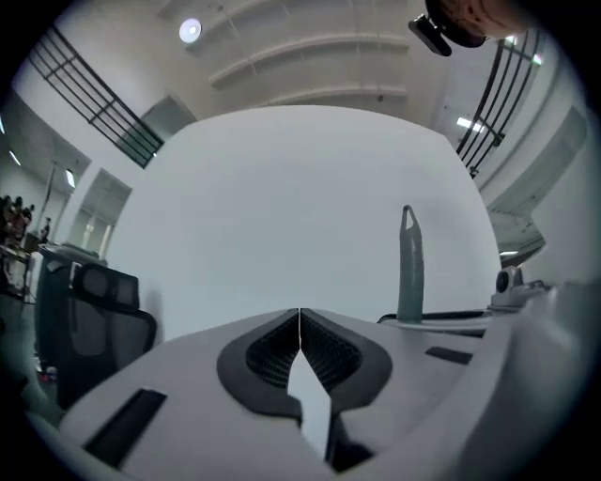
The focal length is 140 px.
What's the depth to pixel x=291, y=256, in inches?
About 20.0 in.
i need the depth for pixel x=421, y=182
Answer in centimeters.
About 48.7 cm.
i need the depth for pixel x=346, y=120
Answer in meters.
About 0.740 m.
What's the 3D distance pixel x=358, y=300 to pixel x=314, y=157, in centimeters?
About 67.4 cm.
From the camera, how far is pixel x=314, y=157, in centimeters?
About 66.9 cm.
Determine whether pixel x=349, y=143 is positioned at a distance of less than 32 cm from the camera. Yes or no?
No.
